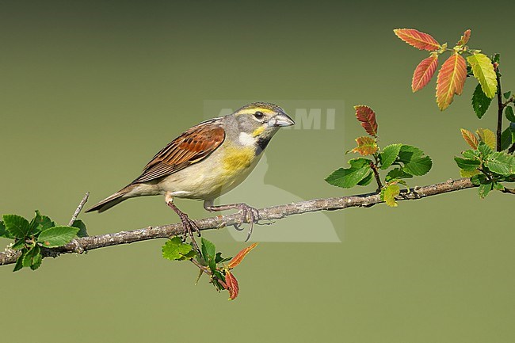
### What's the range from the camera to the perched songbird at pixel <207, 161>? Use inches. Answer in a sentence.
The depth of the perched songbird at pixel <207, 161> is 28.3 inches.

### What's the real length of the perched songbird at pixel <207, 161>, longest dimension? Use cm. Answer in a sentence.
The longest measurement of the perched songbird at pixel <207, 161> is around 14.3 centimeters.

